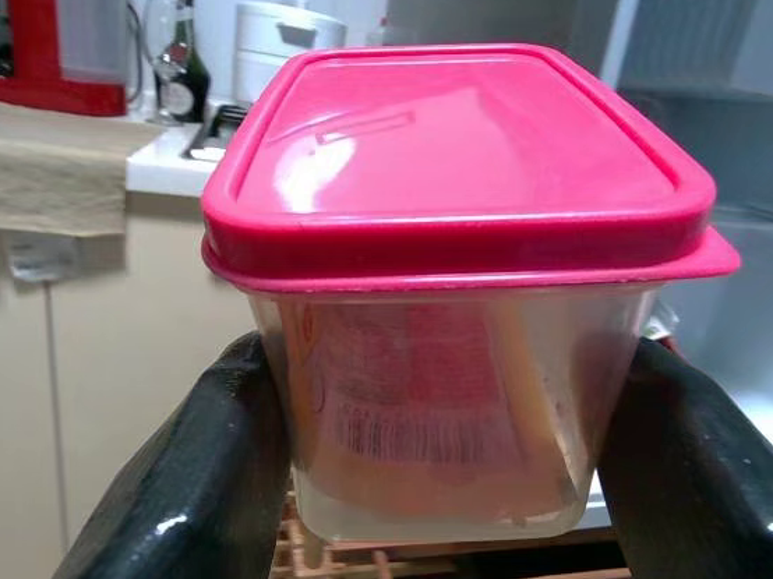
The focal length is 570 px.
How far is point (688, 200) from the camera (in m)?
0.062
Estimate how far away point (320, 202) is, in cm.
6.7
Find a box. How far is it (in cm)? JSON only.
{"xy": [458, 285], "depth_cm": 6.2}
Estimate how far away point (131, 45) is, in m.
1.020
